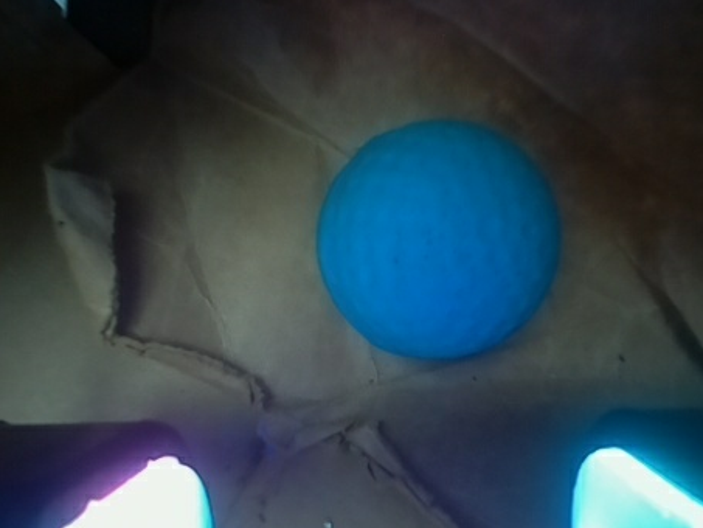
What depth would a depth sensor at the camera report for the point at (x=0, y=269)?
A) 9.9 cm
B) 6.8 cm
A
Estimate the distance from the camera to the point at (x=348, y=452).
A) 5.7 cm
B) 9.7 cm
B
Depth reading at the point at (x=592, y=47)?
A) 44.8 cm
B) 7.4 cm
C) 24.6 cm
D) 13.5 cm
B
